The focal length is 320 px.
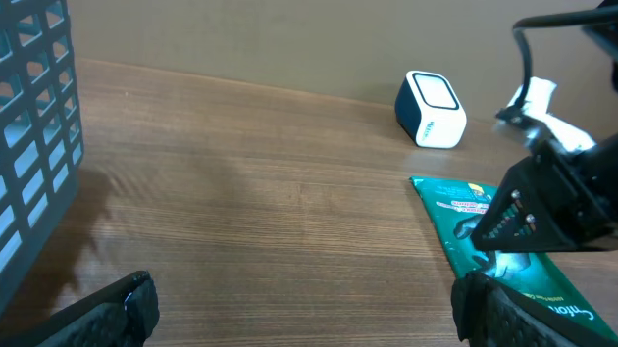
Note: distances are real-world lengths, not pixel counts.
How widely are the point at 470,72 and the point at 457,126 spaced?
18.1 centimetres

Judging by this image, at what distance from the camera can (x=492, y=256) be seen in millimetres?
329

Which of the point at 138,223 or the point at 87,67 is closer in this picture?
the point at 138,223

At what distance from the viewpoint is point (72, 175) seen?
0.974ft

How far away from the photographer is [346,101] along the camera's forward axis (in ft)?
2.034

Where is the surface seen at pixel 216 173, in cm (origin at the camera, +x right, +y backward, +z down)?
(-10.9, -37.5, -0.1)

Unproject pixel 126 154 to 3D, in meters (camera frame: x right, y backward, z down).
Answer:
(-0.212, -0.368, -0.022)

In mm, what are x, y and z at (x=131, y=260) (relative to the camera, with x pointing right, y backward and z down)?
(-148, -264, 73)

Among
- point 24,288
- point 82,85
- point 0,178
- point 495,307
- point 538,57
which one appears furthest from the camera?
point 538,57

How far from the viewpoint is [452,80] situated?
633mm

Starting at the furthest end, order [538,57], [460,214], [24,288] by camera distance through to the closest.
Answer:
[538,57], [460,214], [24,288]

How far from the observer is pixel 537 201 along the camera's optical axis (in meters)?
0.227

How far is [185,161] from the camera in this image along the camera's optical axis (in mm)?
380

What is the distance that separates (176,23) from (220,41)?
7.4 centimetres

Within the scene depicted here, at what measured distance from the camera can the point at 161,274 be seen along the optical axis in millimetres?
260

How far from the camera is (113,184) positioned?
0.327 metres

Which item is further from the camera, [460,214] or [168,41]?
[168,41]

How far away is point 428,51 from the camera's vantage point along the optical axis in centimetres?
59.1

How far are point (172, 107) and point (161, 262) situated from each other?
27.7 centimetres

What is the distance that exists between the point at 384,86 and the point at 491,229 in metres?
0.421

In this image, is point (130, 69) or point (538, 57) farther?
point (538, 57)

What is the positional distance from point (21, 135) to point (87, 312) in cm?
20.7

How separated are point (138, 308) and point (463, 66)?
67.9 centimetres
